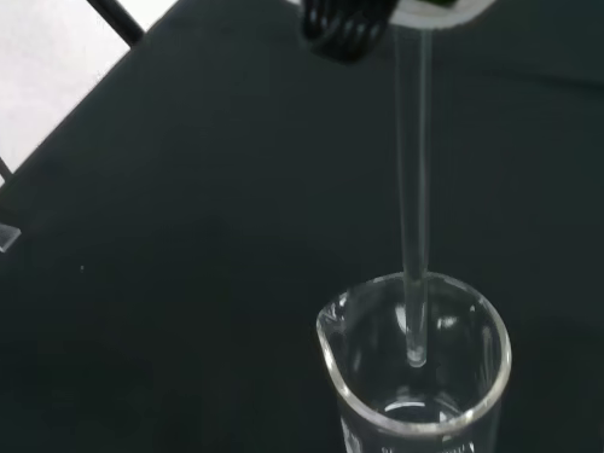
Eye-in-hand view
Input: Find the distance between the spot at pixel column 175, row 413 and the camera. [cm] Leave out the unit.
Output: 37.5
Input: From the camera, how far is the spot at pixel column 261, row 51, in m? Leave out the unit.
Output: 0.572
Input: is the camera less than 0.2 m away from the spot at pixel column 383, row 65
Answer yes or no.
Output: No.
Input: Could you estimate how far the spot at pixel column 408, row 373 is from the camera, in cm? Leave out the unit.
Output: 32.8
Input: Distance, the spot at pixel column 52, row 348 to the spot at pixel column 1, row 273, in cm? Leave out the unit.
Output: 7.2
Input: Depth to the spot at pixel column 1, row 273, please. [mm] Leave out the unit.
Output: 452
